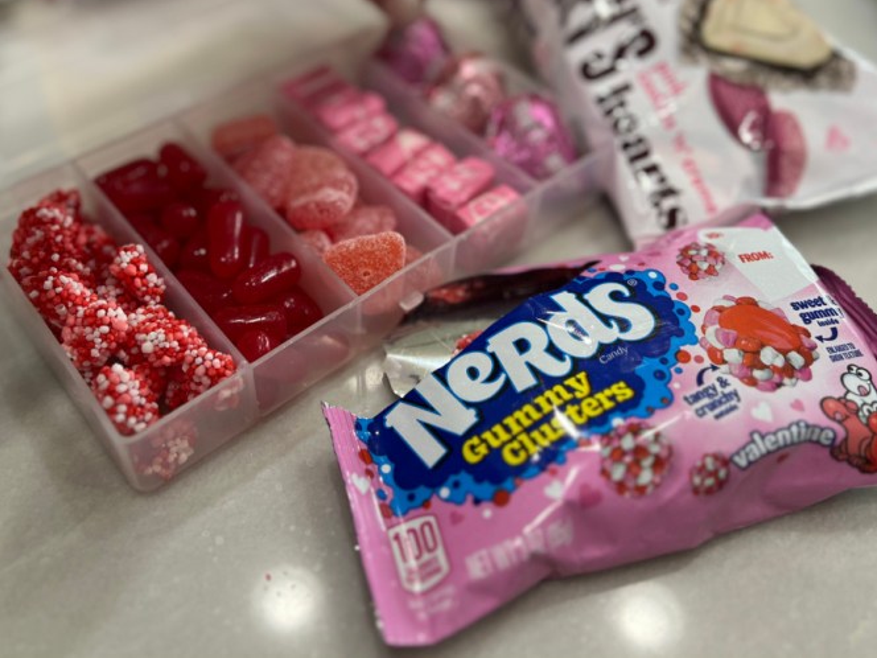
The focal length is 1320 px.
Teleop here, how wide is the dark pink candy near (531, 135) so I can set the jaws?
1 inch
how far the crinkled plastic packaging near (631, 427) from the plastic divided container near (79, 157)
7 inches
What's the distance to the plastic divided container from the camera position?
15 inches
